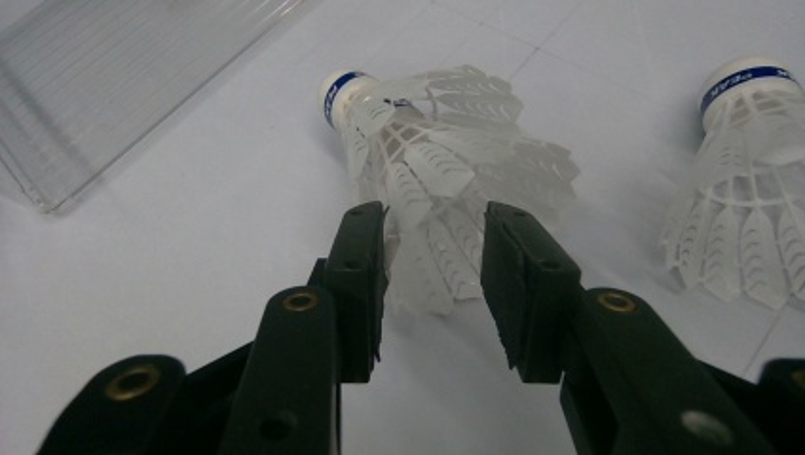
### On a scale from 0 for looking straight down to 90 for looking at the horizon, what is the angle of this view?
26 degrees

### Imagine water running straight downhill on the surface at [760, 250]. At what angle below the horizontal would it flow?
0 degrees

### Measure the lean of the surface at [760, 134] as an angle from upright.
35 degrees

